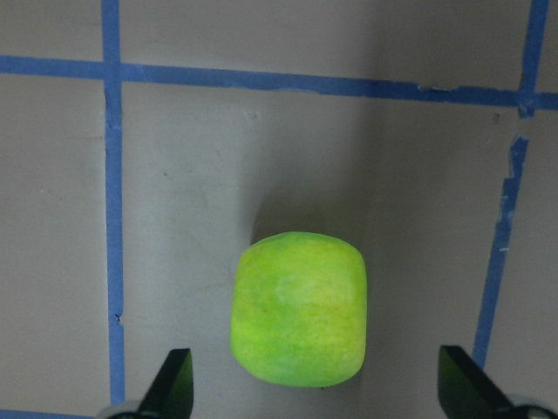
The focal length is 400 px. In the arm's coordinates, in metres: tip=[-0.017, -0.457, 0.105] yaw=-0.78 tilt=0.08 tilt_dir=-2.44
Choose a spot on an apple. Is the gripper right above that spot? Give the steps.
Apple: pixel (299, 313)
Where the gripper would land: (309, 328)
Gap right in the picture ≈ -0.004 m
Gap up in the picture ≈ 0.006 m
Picture right, in the arm's axes = (cos(yaw), sin(yaw)) = (cos(-0.78), sin(-0.78)) = (0.711, -0.703)
Picture up, in the arm's axes = (-sin(yaw), cos(yaw)) = (0.703, 0.711)
Move = gap right · picture right + gap up · picture up = -0.004 · (0.711, -0.703) + 0.006 · (0.703, 0.711) = (0.001, 0.007) m
Goal = tip + move = (-0.017, -0.457) + (0.001, 0.007) = (-0.016, -0.450) m
Length of the move = √(0.001² + 0.007²) = 0.007 m
Lined up (within 0.02 m)? 0.007 < 0.02, so yes
